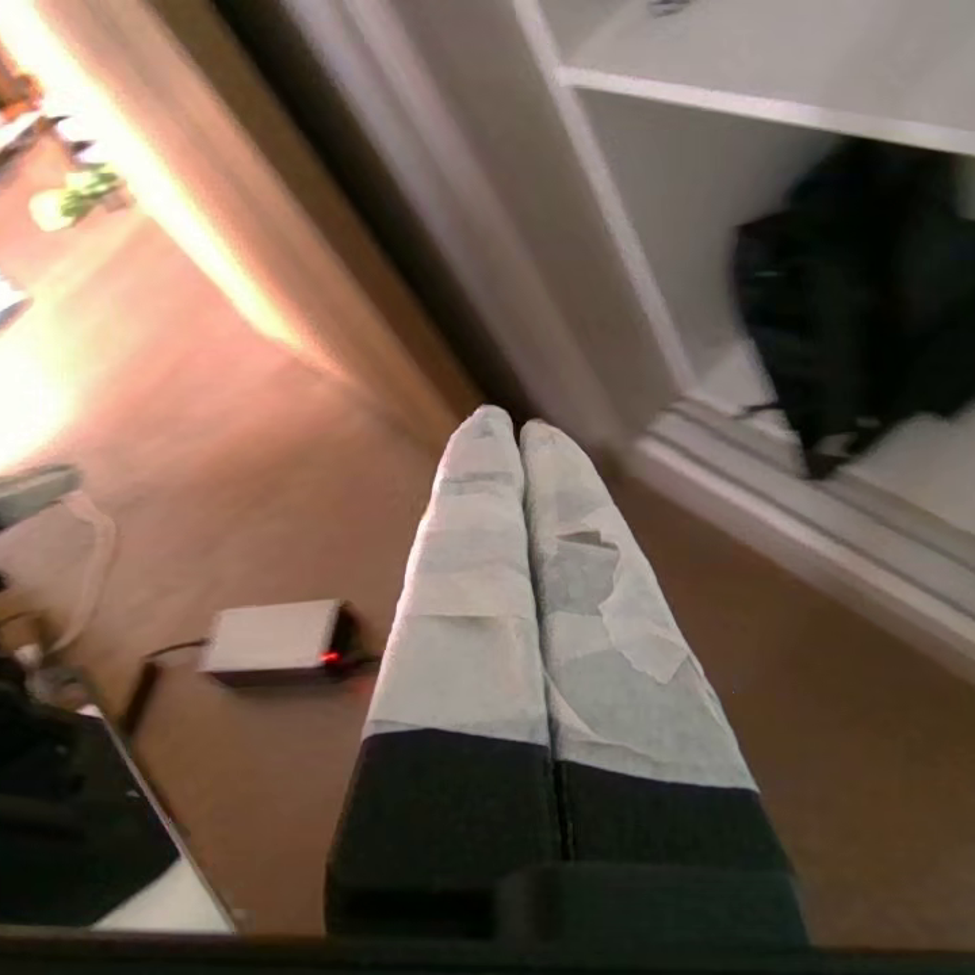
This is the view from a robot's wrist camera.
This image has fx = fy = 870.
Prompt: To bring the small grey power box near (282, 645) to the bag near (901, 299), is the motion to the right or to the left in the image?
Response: right

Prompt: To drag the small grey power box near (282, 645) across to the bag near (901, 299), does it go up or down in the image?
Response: up

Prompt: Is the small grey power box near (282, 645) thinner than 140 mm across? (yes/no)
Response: yes

